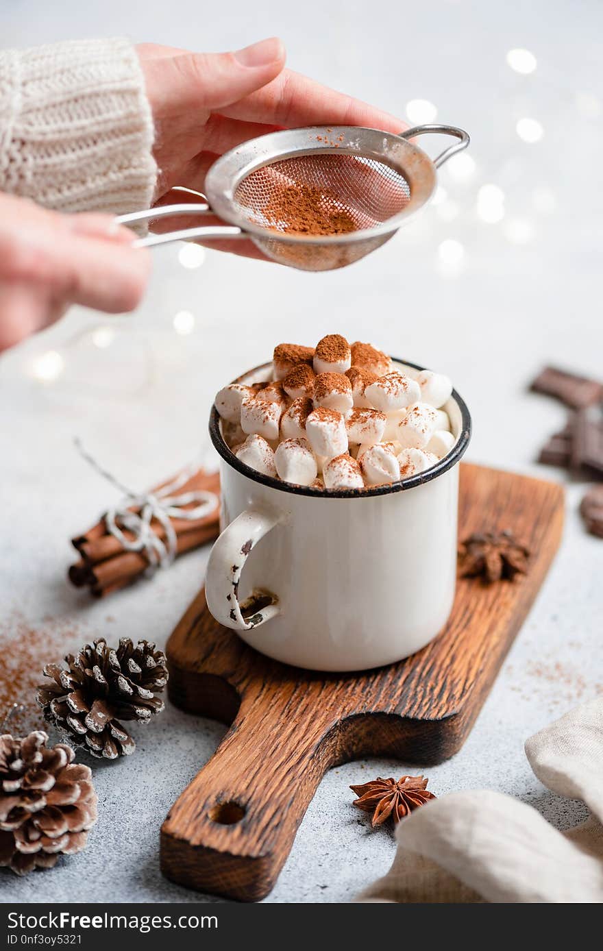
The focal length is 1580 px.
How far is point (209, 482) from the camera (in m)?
0.677
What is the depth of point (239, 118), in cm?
59.0
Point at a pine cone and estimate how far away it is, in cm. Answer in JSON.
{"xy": [105, 694], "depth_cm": 55.0}
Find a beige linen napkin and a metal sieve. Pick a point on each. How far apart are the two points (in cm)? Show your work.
Beige linen napkin: pixel (508, 832), depth ≈ 47.7 cm
Metal sieve: pixel (320, 180), depth ≈ 57.5 cm
Offset in the image plane ≈ 22.2 cm
Depth offset = 57.5 - 47.7 = 9.8 cm
Distance = sqrt(offset in the image plane^2 + depth offset^2) = sqrt(22.2^2 + 9.8^2) = 24.3 cm
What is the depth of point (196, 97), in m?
0.550
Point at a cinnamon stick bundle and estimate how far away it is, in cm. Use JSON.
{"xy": [127, 564], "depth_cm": 63.2}
